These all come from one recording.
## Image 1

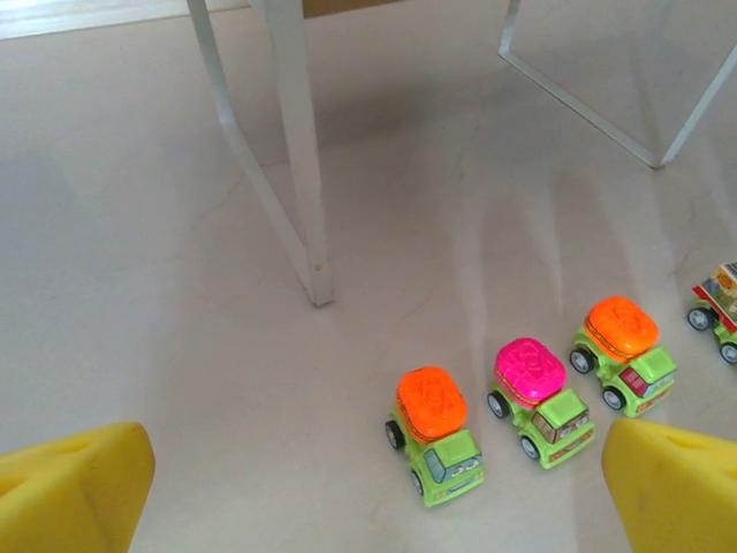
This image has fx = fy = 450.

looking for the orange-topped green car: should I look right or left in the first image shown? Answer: right
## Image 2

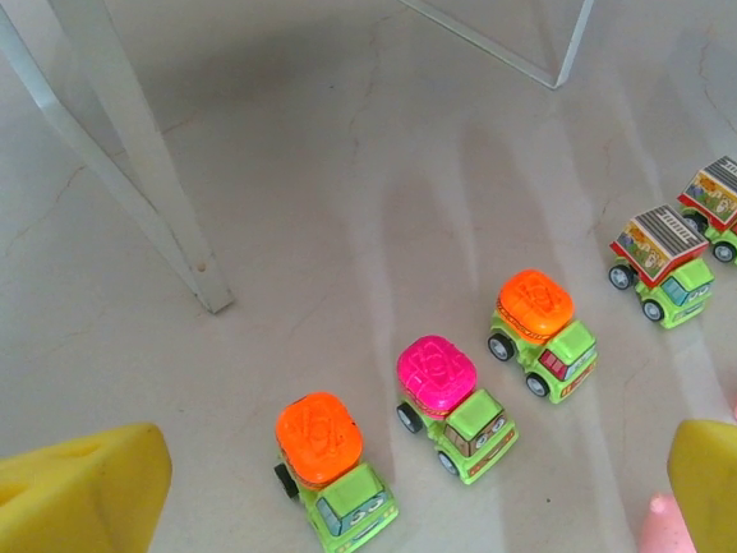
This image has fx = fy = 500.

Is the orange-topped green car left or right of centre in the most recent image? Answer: right
